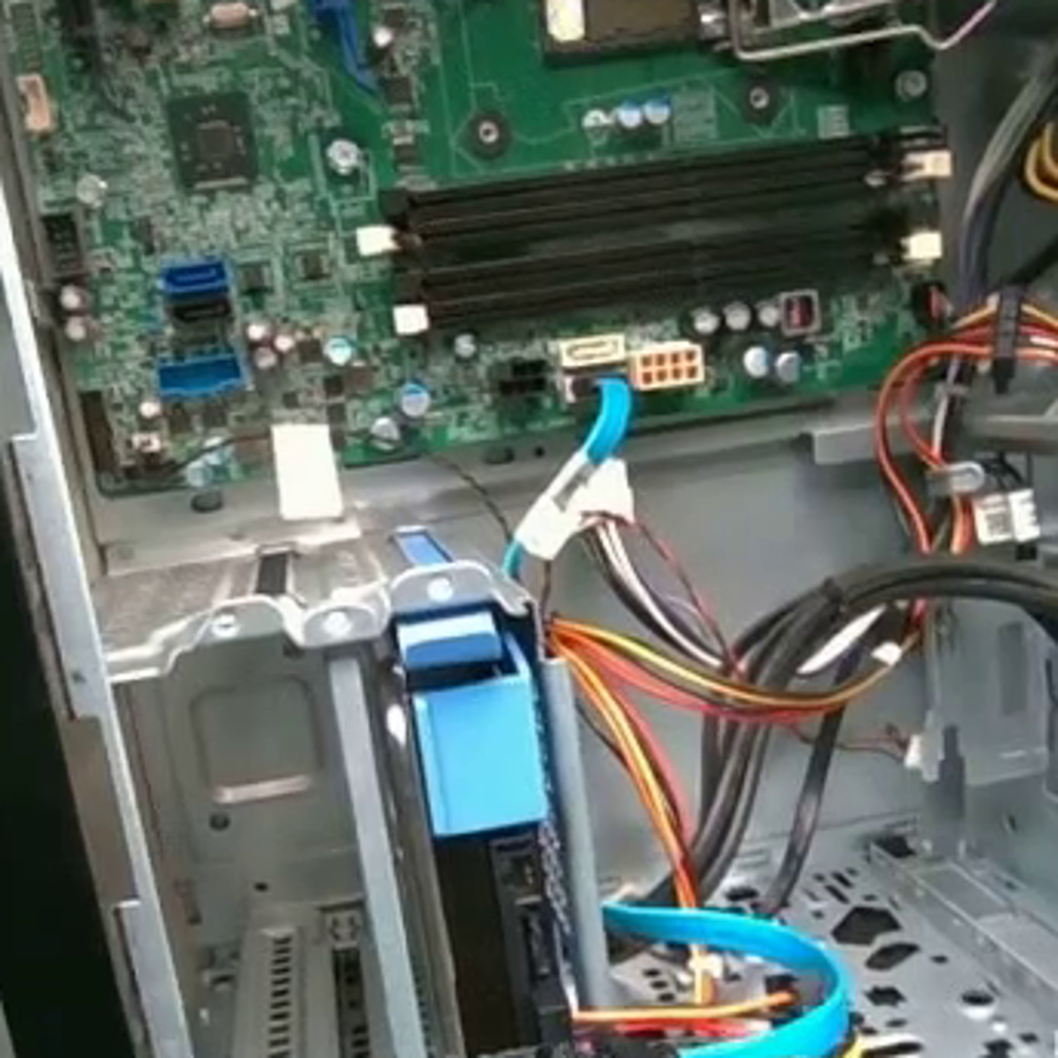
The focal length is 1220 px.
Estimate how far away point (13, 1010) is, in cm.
19.7
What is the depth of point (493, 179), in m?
0.328
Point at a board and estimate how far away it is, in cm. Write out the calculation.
Location: (192, 136)
Edge pixels: (39, 212), (923, 98)
Size in the image = √((923 - 39)² + (212 - 98)²) = 891 px
True size ≈ 24.4 cm
Distance = focal length × true size / size in the image = 1220 × 24.4 / 891 = 33.4 cm
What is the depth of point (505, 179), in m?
0.328
